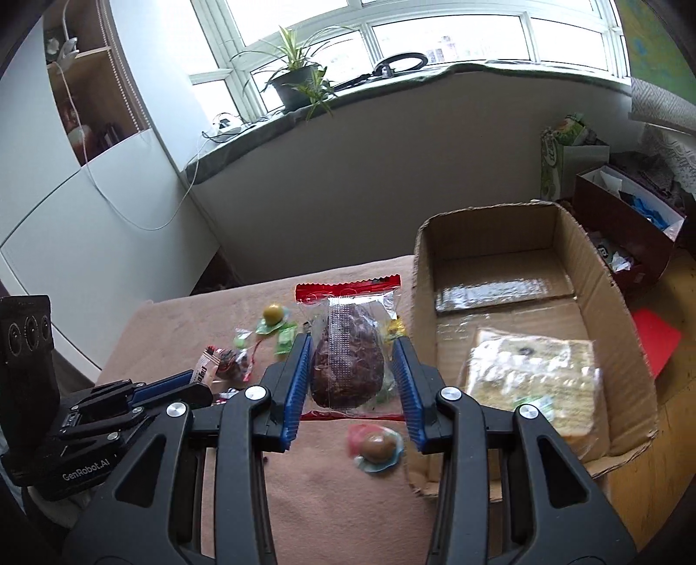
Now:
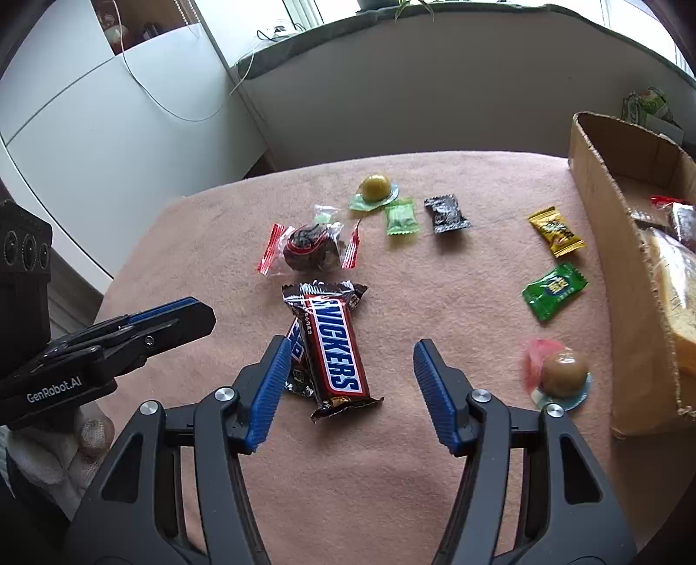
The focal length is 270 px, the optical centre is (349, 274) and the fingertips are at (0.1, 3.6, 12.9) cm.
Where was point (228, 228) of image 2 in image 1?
[184, 340]
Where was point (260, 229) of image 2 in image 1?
[204, 345]
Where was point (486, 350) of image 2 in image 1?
[326, 430]
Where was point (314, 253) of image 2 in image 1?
[228, 371]
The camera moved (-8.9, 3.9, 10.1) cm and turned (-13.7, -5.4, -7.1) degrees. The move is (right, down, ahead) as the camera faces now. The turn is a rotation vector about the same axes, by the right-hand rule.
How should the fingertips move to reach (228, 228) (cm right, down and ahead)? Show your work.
Match in image 1: (184, 340)
Lens distortion: too large to triangulate
Depth ~ 29.3 cm
Right of the camera ~ -14.4 cm
Down from the camera ~ -5.5 cm
Offset = (right, down, depth) - fingertips = (-14.4, -5.5, 29.3) - (0.1, 3.6, 12.9) = (-14.5, -9.1, 16.4) cm
Would the fingertips close on that exact spot? no
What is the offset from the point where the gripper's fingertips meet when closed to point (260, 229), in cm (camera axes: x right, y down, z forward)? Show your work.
Match in image 1: (204, 345)
Lens distortion: too large to triangulate
Depth ~ 26.6 cm
Right of the camera ~ -9.2 cm
Down from the camera ~ -4.7 cm
Offset = (right, down, depth) - fingertips = (-9.2, -4.7, 26.6) - (0.1, 3.6, 12.9) = (-9.3, -8.3, 13.7) cm
Would the fingertips close on that exact spot? no
